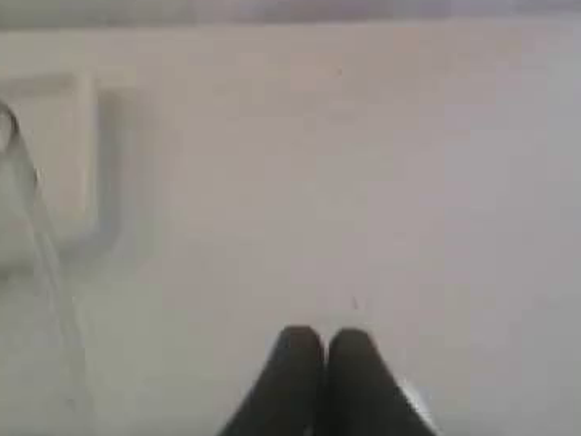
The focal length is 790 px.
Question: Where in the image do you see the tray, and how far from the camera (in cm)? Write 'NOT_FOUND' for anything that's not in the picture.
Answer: (66,153), 59.3 centimetres

